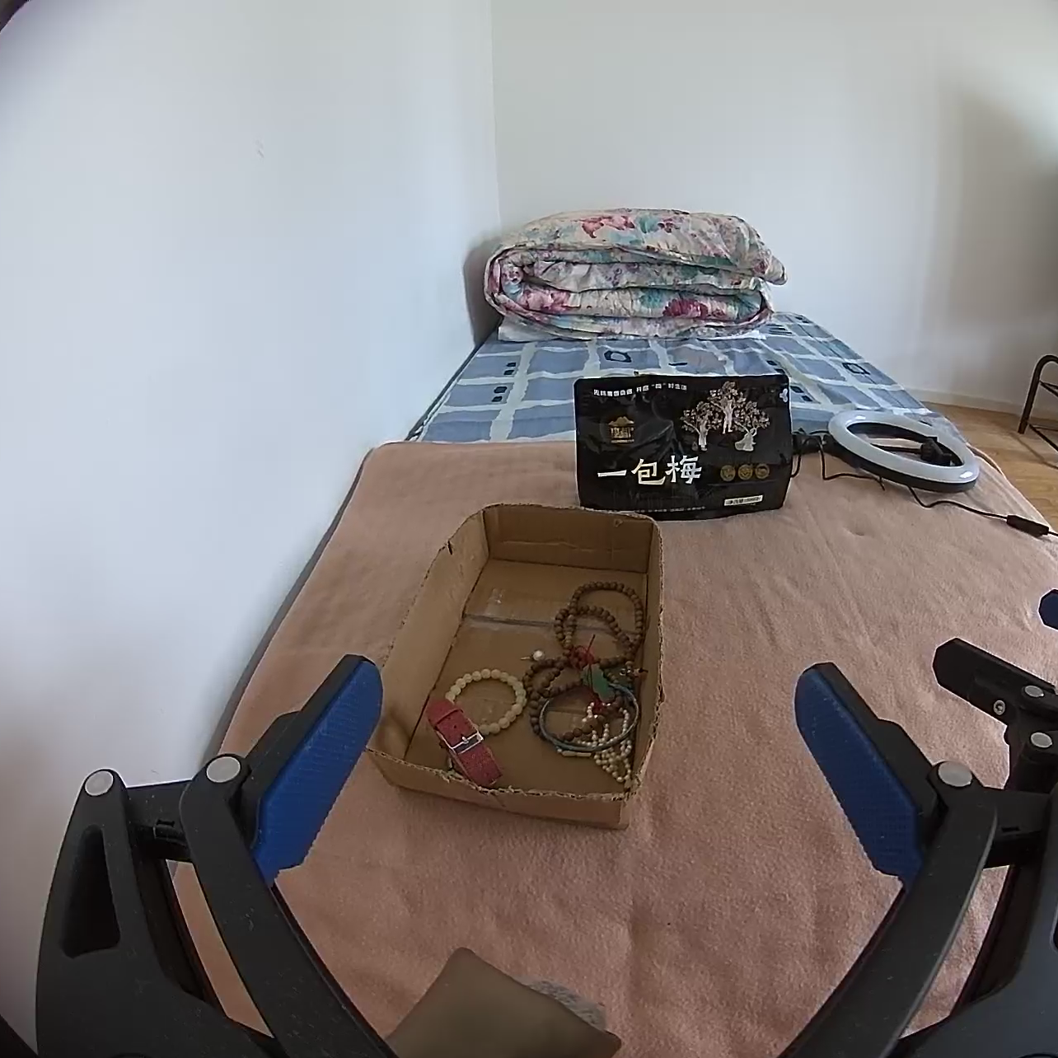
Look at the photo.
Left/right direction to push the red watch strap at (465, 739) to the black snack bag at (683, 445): right.
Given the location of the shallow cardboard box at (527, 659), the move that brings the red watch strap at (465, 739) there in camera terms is 1.0in right, 0.7in up and 4.7in forward.
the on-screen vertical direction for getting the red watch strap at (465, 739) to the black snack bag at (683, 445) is up
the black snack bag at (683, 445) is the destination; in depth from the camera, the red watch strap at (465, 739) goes farther
